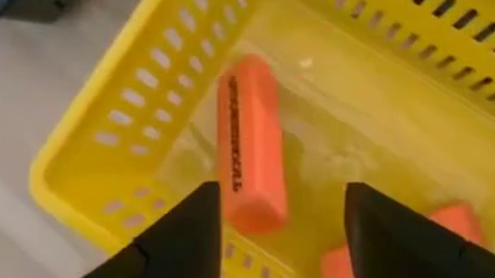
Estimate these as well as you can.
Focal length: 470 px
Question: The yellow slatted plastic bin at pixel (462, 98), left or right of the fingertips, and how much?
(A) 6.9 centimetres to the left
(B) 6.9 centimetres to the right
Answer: B

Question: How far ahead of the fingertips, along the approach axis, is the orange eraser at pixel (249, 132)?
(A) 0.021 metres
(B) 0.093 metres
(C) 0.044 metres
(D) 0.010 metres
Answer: C

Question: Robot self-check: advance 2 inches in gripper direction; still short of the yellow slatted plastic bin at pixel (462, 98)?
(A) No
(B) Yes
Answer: B

